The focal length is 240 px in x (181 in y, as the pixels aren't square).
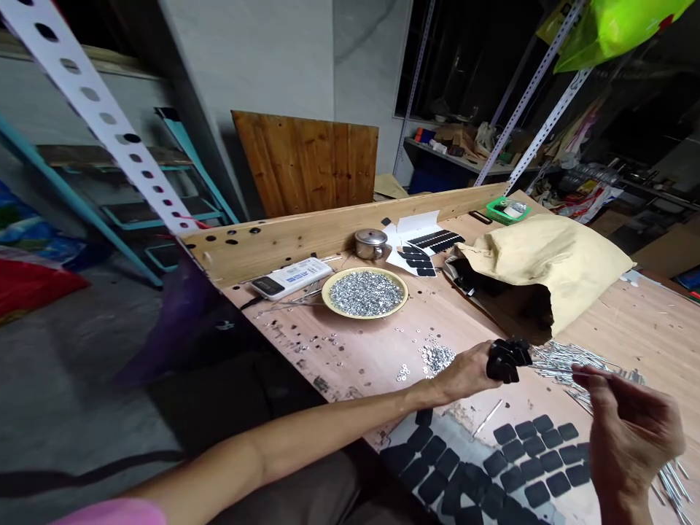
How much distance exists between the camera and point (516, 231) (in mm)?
639

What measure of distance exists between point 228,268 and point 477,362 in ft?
1.684

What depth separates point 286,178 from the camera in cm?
134.5

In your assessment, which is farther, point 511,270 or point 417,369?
point 511,270

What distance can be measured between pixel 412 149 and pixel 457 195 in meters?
1.490

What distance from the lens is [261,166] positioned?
1.241 metres

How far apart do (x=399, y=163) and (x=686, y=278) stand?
11.057 ft

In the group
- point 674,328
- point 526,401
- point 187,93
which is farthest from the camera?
point 187,93

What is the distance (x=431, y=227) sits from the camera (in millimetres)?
849

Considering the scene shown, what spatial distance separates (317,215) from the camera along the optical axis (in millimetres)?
576

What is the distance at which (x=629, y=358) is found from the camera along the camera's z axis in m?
0.396

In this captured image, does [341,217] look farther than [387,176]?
No

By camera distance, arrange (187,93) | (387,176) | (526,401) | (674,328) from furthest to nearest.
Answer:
(387,176) > (187,93) > (674,328) > (526,401)

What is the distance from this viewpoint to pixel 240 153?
120.9 centimetres

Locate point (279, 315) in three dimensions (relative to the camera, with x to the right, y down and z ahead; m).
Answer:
(-0.126, 0.141, 0.556)

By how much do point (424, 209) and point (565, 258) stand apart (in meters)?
0.484

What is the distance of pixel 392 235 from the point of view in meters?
0.758

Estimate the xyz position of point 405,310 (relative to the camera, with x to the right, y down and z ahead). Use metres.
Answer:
(0.124, 0.148, 0.542)

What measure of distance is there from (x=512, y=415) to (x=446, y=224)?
783mm

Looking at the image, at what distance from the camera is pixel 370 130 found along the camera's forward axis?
1293mm

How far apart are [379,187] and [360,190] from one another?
23.9cm

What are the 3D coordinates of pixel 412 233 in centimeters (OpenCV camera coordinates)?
(20.6, -13.6, 79.7)

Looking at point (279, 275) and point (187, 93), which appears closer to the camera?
point (279, 275)
